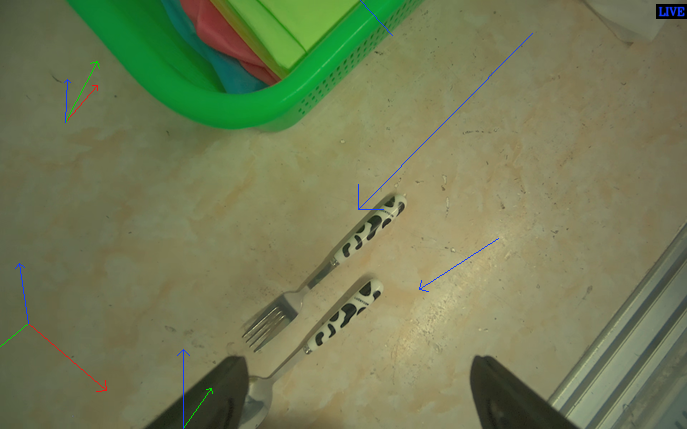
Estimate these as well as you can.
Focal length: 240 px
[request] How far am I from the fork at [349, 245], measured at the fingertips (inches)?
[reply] Approx. 4.7 inches.
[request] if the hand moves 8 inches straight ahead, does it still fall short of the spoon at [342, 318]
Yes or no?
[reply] No.
